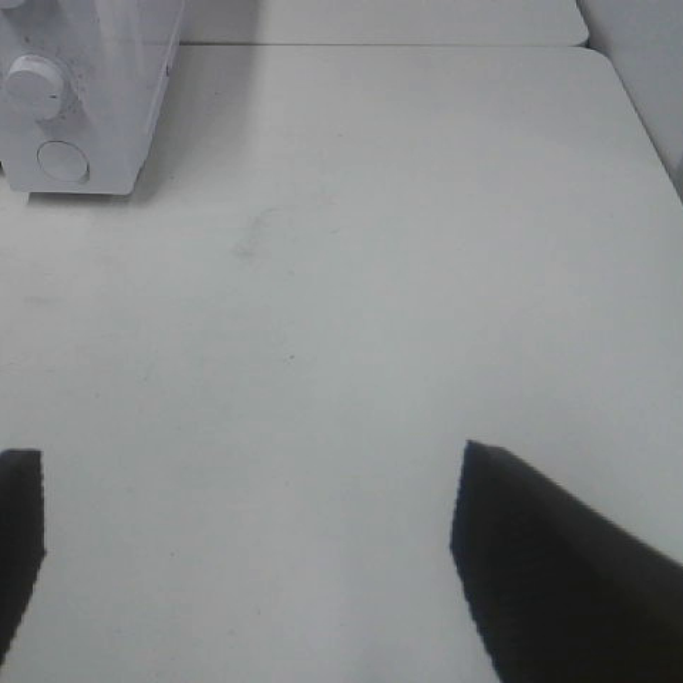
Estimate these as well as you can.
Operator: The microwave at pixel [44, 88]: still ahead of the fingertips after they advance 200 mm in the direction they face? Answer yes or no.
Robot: yes
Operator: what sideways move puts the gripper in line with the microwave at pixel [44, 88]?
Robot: left by 119 mm
